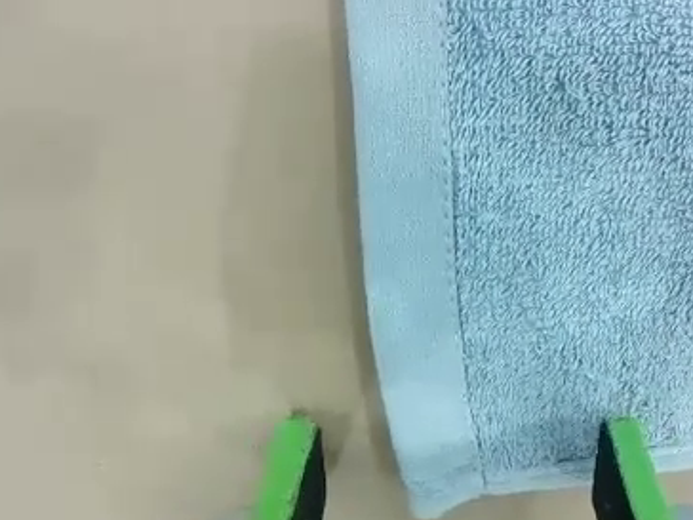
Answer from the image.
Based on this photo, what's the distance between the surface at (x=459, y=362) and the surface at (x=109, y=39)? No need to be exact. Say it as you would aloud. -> Ten centimetres
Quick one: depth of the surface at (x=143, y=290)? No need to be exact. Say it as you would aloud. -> Fourteen centimetres
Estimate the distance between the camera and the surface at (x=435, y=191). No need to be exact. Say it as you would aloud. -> Thirteen centimetres
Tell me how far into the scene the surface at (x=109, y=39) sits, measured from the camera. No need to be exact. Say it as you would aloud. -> Thirteen centimetres
